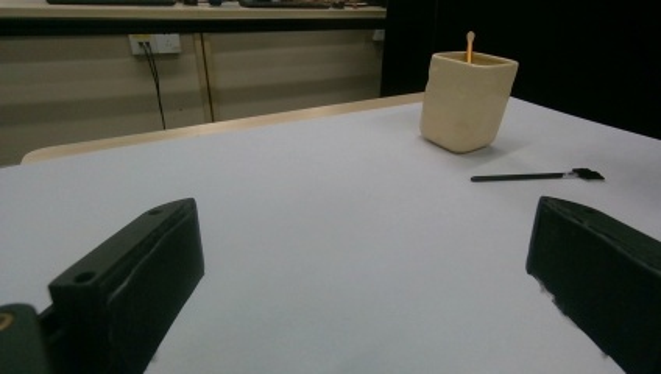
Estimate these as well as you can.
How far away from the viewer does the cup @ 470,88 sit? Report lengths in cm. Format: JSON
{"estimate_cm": 38.4}

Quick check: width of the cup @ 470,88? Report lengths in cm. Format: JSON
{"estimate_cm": 9.7}

